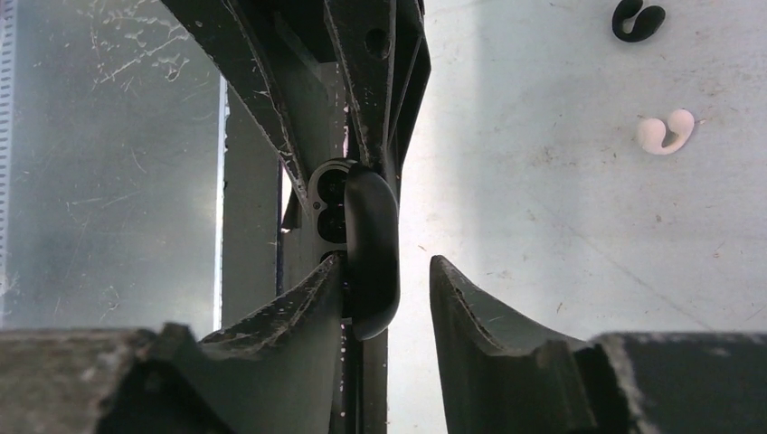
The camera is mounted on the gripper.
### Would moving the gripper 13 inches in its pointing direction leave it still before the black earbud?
No.

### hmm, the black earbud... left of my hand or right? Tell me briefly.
right

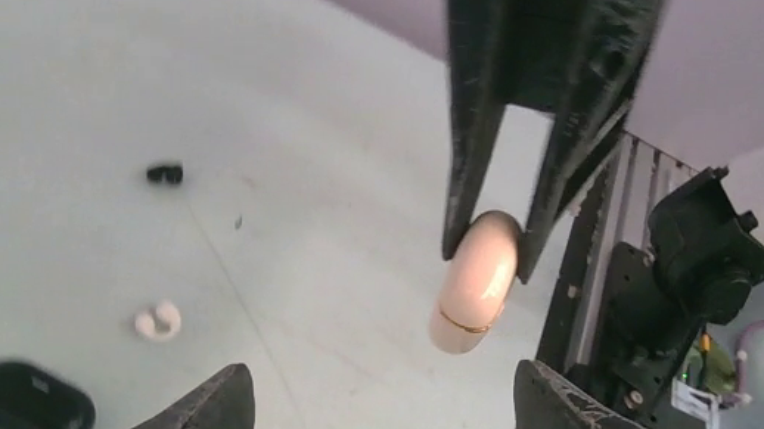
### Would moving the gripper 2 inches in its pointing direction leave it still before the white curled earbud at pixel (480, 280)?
Yes.

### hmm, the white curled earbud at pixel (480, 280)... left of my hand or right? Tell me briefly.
right

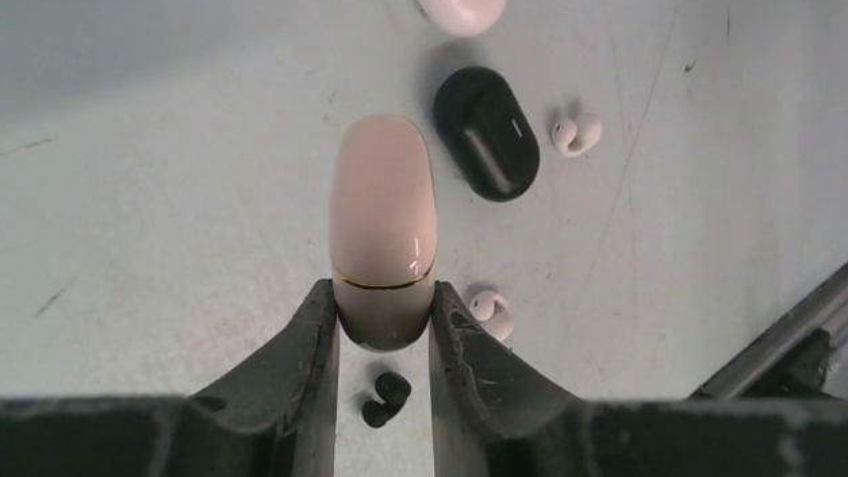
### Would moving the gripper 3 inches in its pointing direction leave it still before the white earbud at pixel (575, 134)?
Yes.

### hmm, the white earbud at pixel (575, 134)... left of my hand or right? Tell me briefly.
right

